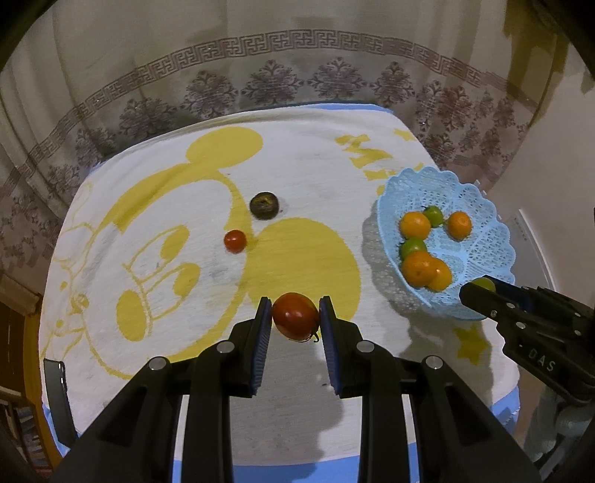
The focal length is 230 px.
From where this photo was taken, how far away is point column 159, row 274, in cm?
26.8 cm.
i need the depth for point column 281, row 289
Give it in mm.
258 mm.
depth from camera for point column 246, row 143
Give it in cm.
38.6 cm.
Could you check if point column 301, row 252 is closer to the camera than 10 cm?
No.
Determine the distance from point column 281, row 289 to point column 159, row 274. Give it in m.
0.168 m.
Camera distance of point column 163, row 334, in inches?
9.0 in.
